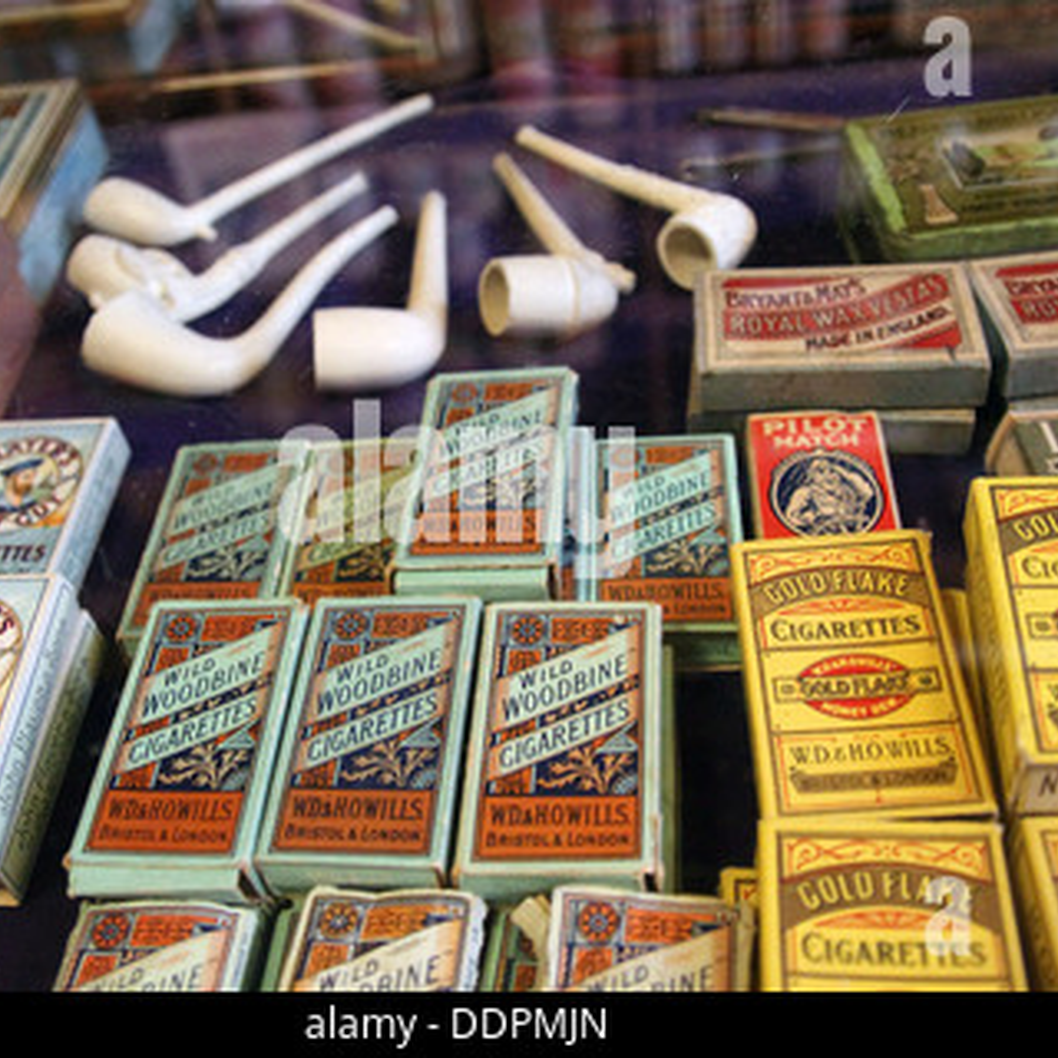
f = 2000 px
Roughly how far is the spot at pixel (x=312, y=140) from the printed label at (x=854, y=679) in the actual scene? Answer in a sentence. The direct distance between the spot at pixel (x=312, y=140) and the printed label at (x=854, y=679) works out to 293 millimetres.
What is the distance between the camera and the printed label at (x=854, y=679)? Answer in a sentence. The picture puts the printed label at (x=854, y=679) at a depth of 437 millimetres.
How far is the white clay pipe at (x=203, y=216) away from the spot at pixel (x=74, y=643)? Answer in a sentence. The distance of the white clay pipe at (x=203, y=216) from the spot at pixel (x=74, y=643) is about 185 millimetres.
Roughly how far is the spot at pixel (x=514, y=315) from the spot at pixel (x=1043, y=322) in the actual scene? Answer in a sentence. The direct distance between the spot at pixel (x=514, y=315) and the spot at pixel (x=1043, y=322) works out to 145 millimetres.
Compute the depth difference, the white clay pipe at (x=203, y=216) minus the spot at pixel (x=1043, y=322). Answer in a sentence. The depth of the white clay pipe at (x=203, y=216) exceeds that of the spot at pixel (x=1043, y=322) by 120 millimetres.
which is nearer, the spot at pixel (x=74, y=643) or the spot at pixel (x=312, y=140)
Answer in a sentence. Of the two, the spot at pixel (x=74, y=643) and the spot at pixel (x=312, y=140), the one nearest the camera is the spot at pixel (x=74, y=643).
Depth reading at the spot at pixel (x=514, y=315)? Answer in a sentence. The spot at pixel (x=514, y=315) is at a depth of 568 millimetres.
